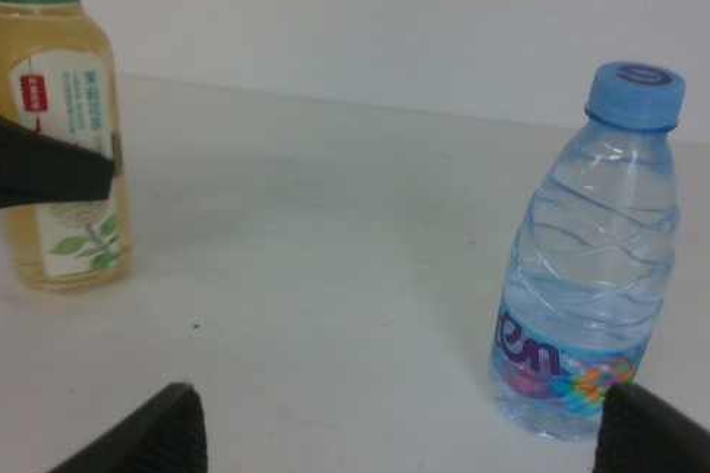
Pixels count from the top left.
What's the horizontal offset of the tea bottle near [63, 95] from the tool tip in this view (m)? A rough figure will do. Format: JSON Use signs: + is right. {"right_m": -0.15}
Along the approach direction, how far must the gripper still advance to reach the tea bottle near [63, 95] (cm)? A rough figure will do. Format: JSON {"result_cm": 21}
